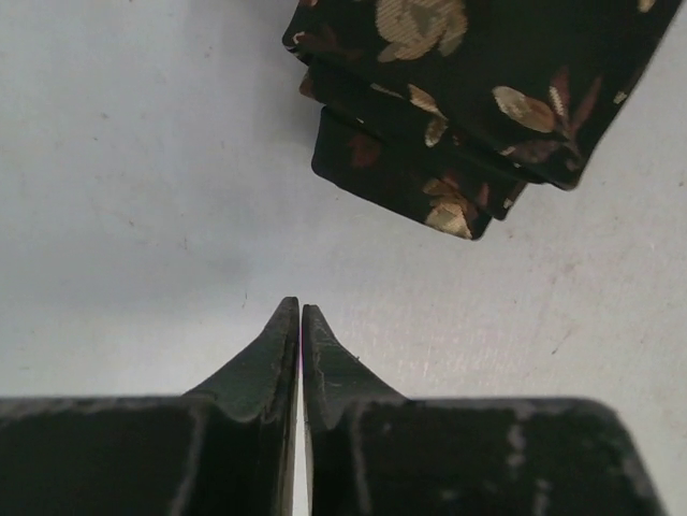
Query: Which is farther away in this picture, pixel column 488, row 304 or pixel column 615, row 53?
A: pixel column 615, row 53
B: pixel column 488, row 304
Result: B
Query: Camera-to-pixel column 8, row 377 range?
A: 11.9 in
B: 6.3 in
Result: B
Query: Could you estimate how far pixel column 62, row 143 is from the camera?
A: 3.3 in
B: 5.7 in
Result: B
